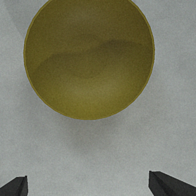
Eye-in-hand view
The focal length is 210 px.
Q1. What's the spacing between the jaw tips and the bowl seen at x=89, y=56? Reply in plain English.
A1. Estimated at 28.0cm.

